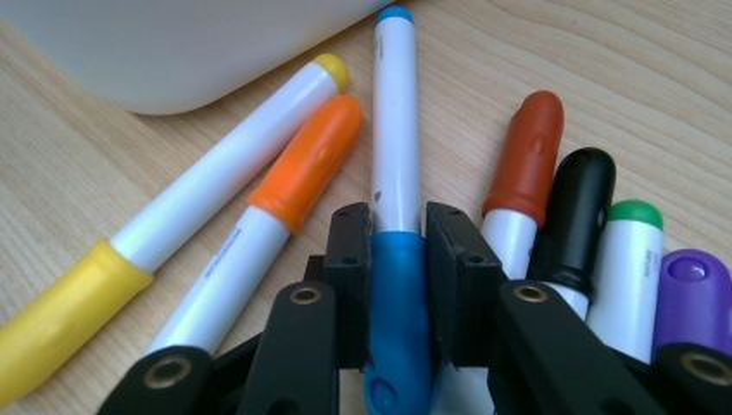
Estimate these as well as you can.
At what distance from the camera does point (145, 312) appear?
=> The depth is 10.6 centimetres.
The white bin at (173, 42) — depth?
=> 9.8 centimetres, roughly.
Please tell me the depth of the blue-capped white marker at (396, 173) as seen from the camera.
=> It's roughly 9.2 centimetres from the lens.
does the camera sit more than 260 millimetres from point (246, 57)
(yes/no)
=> no
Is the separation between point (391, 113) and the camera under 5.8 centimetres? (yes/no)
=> no
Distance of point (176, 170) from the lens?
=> Around 12.4 centimetres.
